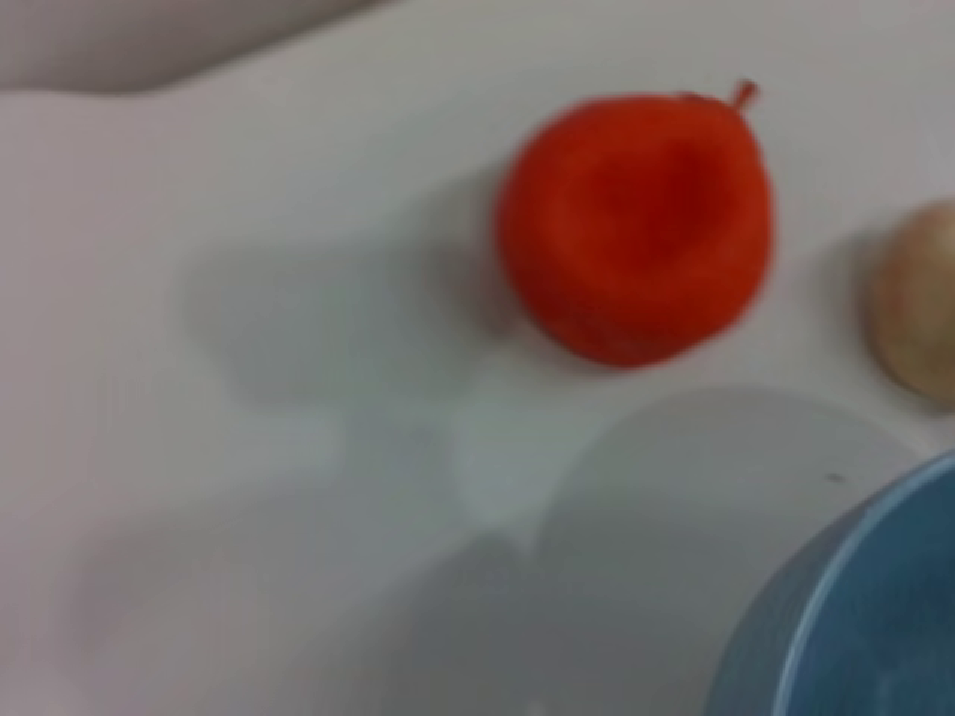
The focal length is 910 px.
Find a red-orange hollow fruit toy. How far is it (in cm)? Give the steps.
Pixel: (637, 224)
Edge pixels: (496, 246), (772, 216)
Span in pixels = √((772 - 496)² + (246 - 216)²) = 278 px
Real span ≈ 7.8 cm
Depth = focal length · real span / span in pixels = 910 · 7.8 / 278 = 25.5 cm
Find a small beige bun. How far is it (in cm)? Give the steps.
Pixel: (918, 299)
Edge pixels: (907, 217), (907, 388)
Span in pixels = 388 - 217 = 171 px
Real span ≈ 5.4 cm
Depth = focal length · real span / span in pixels = 910 · 5.4 / 171 = 28.7 cm
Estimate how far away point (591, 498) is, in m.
0.275
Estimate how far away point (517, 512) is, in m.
0.272
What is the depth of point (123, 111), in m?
0.306
